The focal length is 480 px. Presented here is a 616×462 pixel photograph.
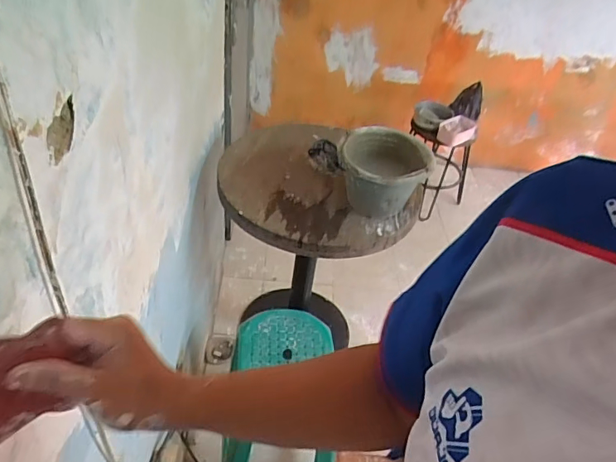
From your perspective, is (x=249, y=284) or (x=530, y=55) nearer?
(x=249, y=284)

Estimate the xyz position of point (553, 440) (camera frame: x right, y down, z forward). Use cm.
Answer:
(10.1, 8.6, 19.6)

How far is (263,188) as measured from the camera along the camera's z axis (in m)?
1.65

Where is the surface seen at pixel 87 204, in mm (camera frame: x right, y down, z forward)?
(-275, -33, 594)

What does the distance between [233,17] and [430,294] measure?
5.820 feet

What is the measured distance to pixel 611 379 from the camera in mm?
187

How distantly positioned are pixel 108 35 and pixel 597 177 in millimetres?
575

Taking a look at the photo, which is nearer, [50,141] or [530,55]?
[50,141]

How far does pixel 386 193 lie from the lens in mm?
1253

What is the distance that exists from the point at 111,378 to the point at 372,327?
1.75 meters

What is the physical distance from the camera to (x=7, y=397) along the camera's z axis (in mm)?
357

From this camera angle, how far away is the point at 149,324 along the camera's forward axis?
105.9 centimetres

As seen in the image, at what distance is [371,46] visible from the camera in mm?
2624

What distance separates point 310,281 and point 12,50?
67.85 inches

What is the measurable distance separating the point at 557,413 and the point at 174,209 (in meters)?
1.06

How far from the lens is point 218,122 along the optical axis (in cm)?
190.6

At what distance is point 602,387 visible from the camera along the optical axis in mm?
188

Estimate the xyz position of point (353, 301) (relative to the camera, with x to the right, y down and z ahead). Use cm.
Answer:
(20.8, 32.6, 219.4)

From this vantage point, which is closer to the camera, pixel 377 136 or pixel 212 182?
pixel 377 136

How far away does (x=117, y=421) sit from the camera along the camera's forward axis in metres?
0.37

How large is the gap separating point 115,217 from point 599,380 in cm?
65.0

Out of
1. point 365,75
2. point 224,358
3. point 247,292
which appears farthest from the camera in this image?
point 365,75

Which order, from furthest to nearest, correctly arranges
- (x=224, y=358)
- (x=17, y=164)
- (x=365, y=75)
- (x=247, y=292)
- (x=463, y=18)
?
(x=365, y=75)
(x=463, y=18)
(x=247, y=292)
(x=224, y=358)
(x=17, y=164)
